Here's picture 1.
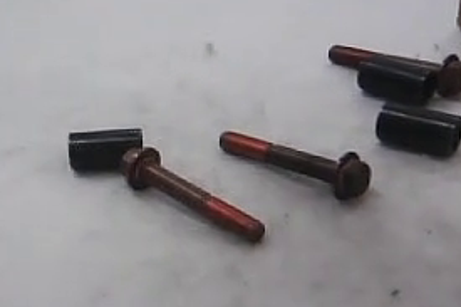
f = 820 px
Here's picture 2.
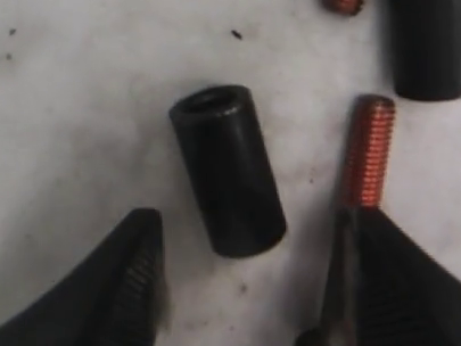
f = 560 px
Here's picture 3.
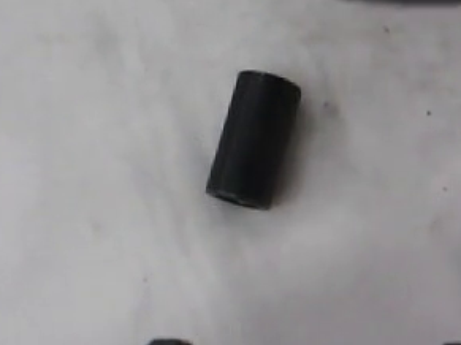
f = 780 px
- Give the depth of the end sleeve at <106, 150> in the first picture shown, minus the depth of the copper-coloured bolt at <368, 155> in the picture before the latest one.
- 9.7 in.
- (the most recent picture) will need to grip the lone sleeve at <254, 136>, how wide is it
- ~0.7 in.
